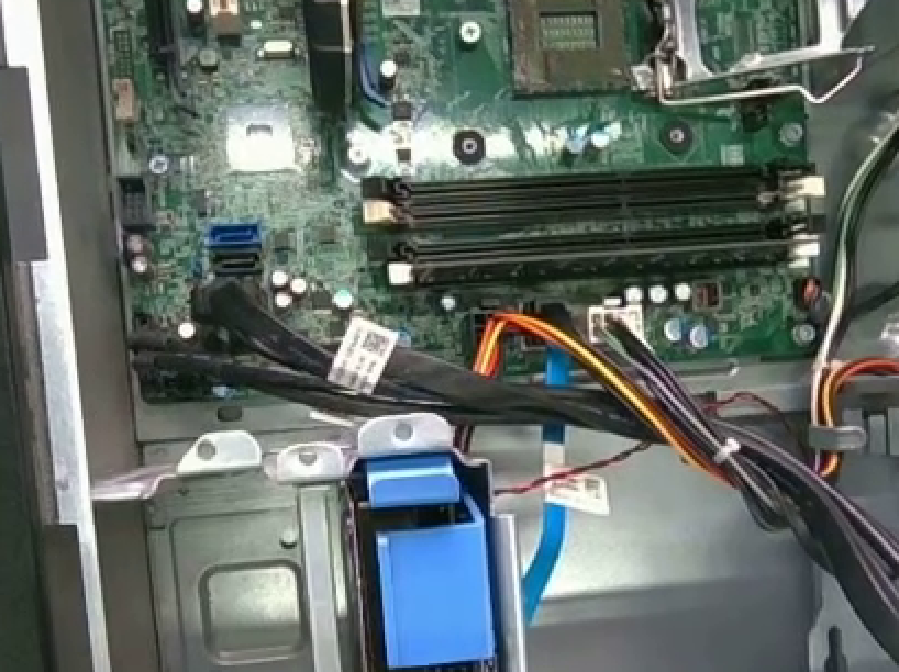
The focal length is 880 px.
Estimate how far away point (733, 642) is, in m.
0.340
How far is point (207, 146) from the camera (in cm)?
29.2
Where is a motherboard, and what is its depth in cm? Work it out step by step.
Location: (396, 126)
Opposite edges: (113, 144), (805, 144)
Apparent span = 805 − 113 = 692 px
Real span ≈ 24.4 cm
Distance = focal length × real span ÷ apparent span = 880 × 24.4 ÷ 692 = 31.0 cm
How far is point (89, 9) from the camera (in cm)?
27.8
